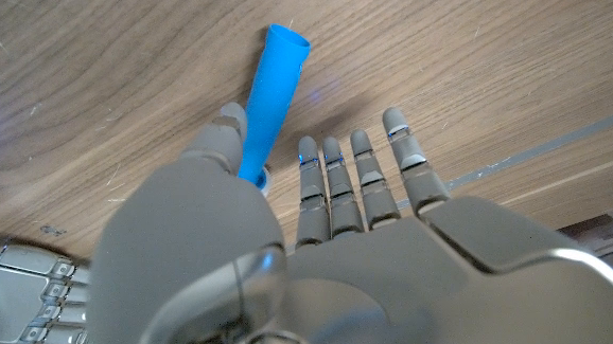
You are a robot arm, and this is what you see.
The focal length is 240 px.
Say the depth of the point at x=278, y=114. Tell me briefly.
The point at x=278, y=114 lies at roughly 18.4 cm from the camera.
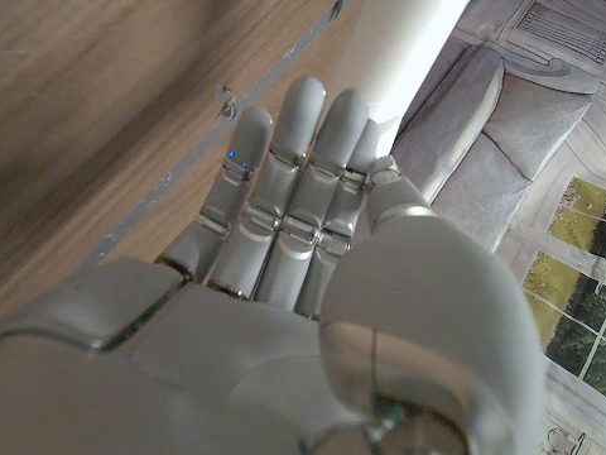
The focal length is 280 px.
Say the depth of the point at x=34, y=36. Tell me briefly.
The point at x=34, y=36 lies at roughly 12.6 cm from the camera.
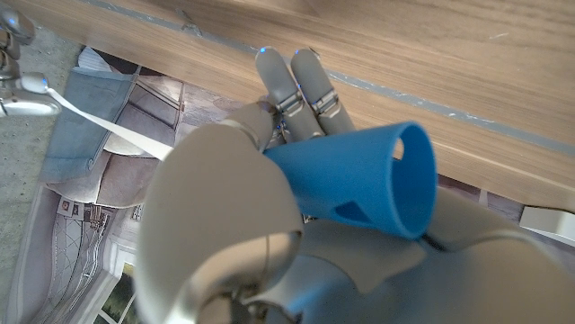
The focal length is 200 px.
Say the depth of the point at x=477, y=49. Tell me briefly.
The point at x=477, y=49 lies at roughly 14.4 cm from the camera.
